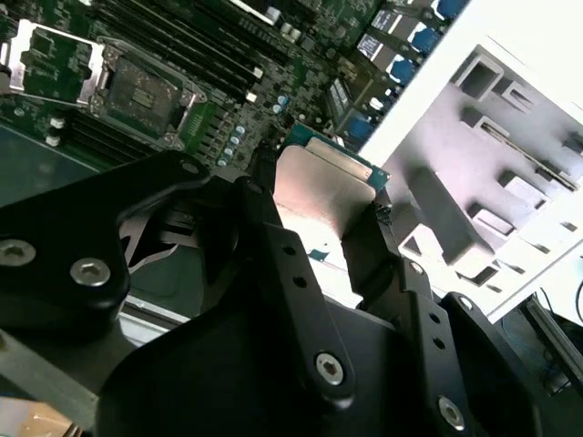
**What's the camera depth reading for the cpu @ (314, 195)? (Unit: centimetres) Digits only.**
14.3

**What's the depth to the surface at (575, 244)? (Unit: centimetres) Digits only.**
45.0

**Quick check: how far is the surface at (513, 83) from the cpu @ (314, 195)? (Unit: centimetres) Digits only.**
28.0

